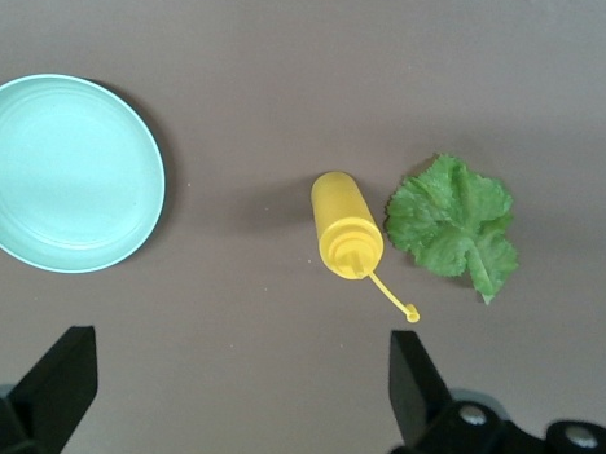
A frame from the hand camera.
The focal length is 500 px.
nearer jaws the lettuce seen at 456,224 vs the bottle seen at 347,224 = bottle
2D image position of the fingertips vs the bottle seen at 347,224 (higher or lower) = lower
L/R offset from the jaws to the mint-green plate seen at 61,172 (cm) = left 20.2
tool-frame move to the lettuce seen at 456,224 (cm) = right 19.1 / down 4.5 / forward 33.3
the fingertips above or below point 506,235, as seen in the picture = below
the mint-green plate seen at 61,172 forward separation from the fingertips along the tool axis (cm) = 33.4
